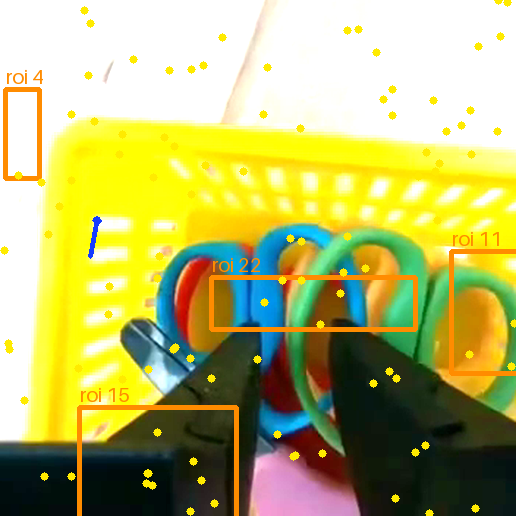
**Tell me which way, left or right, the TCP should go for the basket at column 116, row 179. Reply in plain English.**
Left, no doubt.

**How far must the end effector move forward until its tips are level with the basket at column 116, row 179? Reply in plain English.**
0.005 metres ahead.

